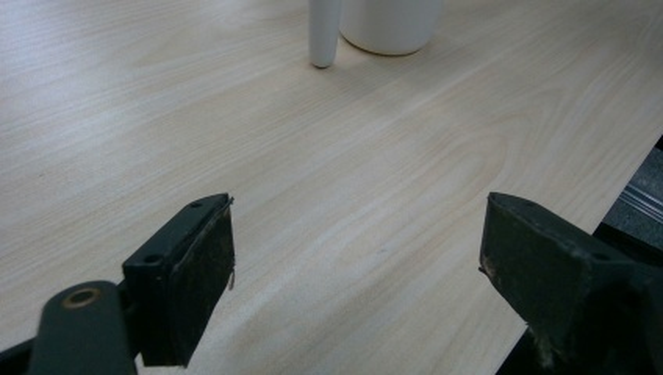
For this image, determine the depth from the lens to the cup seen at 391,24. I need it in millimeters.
Roughly 217 mm from the viewpoint.
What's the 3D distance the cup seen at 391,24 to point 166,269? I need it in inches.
~8.2 in
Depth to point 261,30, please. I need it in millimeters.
244 mm, roughly.
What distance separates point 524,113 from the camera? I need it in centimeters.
Maybe 21.4 cm.
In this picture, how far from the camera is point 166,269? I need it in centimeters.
It's roughly 6.3 cm from the lens.
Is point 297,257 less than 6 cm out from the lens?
No
